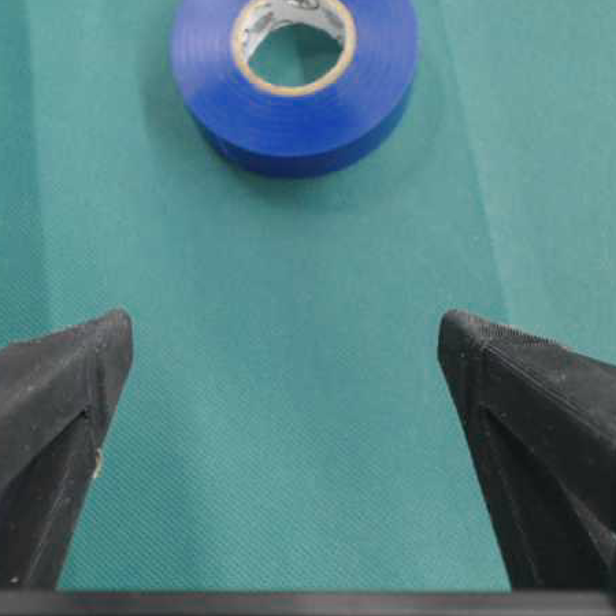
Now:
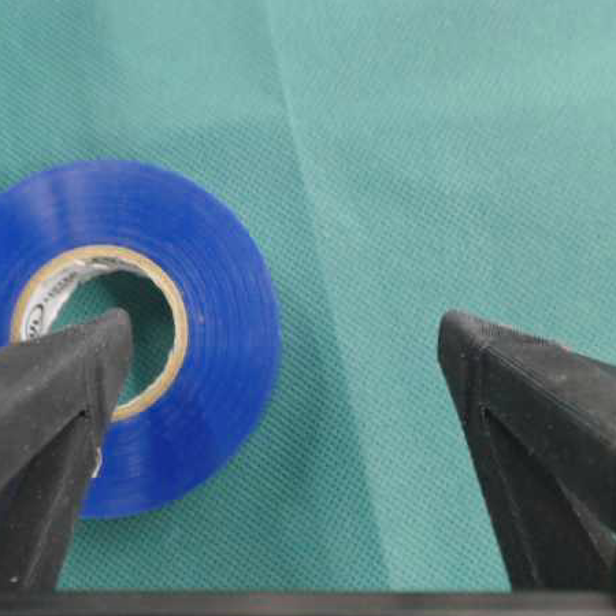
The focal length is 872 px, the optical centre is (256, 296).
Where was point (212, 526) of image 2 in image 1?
[361, 193]
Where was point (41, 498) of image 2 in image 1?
on the gripper
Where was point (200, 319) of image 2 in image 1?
[364, 31]
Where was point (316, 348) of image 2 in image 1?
[440, 78]
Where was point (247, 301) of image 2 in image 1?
[398, 20]
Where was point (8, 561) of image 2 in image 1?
on the gripper
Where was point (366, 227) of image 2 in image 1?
[478, 0]
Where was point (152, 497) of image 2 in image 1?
[327, 144]
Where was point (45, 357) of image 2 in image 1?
on the gripper
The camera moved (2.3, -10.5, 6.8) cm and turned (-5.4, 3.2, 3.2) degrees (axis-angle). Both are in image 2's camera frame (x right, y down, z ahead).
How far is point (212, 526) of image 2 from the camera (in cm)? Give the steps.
Same point in image 1: (361, 193)
Lens distortion: small
Without the rotation = (361, 193) rotated by (5.4, -3.2, -3.2) degrees = (305, 105)
Disparity in y = 105 - 526 = -421 px
Pixels from centre = 105 - 296 = -191 px
Depth = (focal length × move down - pixels from centre × move ahead) / disparity = (872 × (-10.5) - (-191) × 6.8) / (-421) = (-9156 - (-1298.8)) / (-421) = -7857.2 / (-421) = 18.7 cm
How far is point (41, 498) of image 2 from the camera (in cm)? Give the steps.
Same point in image 1: it moves with the camera, so can't triangulate
Estimated depth ≈ 13.4 cm
